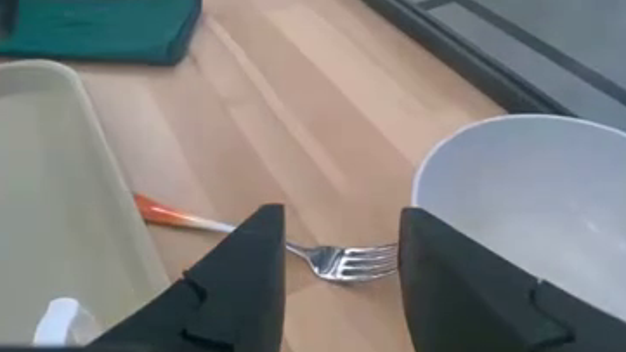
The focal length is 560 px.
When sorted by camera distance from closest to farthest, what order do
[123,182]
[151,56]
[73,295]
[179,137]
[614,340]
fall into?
[614,340], [73,295], [123,182], [179,137], [151,56]

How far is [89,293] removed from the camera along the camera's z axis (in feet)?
1.090

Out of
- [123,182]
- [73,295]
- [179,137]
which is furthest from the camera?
[179,137]

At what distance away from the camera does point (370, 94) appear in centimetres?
47.6

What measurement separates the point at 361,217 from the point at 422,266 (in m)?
0.286

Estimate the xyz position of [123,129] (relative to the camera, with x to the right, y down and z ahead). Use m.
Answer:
(-0.153, -0.038, 0.448)

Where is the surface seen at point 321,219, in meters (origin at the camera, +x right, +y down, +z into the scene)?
(0.005, 0.028, 0.377)

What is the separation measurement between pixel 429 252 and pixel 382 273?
25.8cm

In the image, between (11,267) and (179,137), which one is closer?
(11,267)

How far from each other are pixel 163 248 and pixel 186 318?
30.5 cm

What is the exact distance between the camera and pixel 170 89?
487 millimetres

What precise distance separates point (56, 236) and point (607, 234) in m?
0.339

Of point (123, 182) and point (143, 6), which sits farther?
point (143, 6)

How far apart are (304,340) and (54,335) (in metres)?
0.136

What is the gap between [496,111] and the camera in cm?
45.7

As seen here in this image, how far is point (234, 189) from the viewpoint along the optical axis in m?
0.397

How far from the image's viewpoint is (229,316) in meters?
0.067

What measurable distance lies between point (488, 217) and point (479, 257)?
275mm

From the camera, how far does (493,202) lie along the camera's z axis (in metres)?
0.347

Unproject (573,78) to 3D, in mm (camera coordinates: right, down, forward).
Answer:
(914, -343, 2009)

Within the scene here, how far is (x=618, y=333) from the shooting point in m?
0.065

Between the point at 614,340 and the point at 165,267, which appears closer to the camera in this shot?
the point at 614,340

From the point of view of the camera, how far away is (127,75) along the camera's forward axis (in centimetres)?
50.4
